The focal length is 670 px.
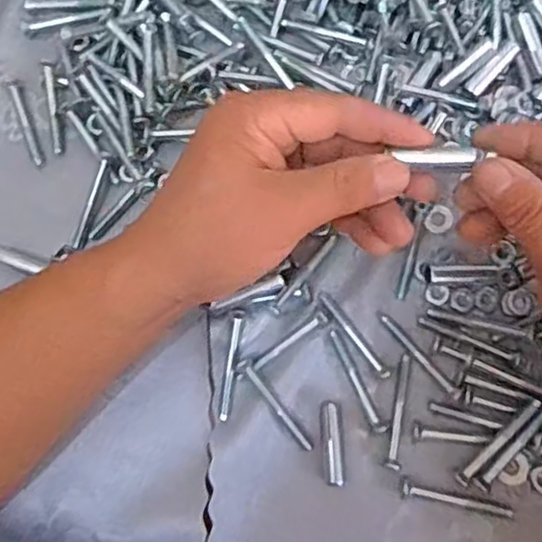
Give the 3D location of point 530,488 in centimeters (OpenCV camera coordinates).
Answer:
(13.0, 10.7, 34.1)

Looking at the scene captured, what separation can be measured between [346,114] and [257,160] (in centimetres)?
4.5

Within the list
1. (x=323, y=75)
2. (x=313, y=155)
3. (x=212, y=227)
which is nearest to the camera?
(x=212, y=227)

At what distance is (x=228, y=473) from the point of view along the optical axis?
0.357 metres

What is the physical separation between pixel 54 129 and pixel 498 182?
0.255m

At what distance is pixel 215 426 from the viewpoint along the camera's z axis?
1.187 ft

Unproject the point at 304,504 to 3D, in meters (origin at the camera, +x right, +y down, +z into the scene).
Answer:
(0.018, 0.115, 0.352)

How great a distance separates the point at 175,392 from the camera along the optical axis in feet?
1.217

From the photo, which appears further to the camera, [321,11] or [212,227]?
[321,11]

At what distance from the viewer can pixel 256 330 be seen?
0.368m

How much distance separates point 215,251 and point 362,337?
0.119 meters

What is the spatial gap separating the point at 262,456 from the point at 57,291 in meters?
0.133

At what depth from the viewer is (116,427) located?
372 mm

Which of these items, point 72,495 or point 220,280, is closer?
point 220,280

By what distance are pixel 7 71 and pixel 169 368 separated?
20.1cm

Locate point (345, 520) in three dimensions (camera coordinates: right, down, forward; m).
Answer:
(0.038, 0.122, 0.349)

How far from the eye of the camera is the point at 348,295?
14.53 inches

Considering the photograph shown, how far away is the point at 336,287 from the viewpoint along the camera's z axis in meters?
0.370

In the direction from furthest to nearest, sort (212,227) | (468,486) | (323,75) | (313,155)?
1. (323,75)
2. (468,486)
3. (313,155)
4. (212,227)

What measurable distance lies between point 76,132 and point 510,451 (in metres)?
0.292

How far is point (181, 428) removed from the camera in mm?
366

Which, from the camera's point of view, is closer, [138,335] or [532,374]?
[138,335]

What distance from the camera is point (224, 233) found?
0.277m
